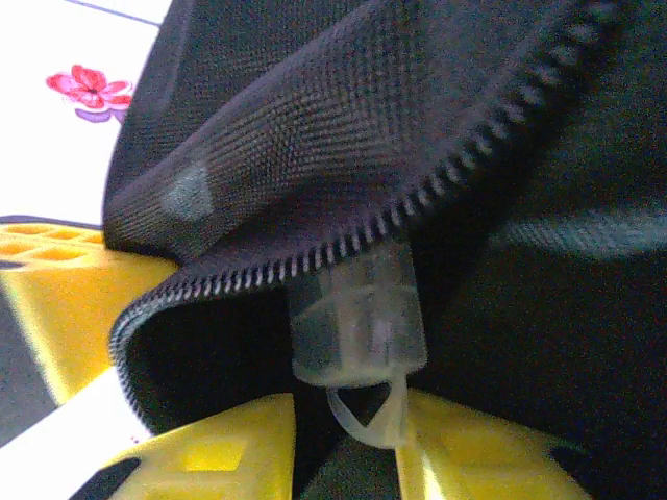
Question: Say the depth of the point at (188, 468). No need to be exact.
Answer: The camera depth at the point at (188, 468) is 7 centimeters.

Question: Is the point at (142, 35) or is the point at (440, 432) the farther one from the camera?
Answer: Between the point at (440, 432) and the point at (142, 35), the one that lies farther from the camera is the point at (142, 35).

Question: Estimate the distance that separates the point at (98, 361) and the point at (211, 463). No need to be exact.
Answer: From the point at (98, 361) to the point at (211, 463) it is 5 centimeters.

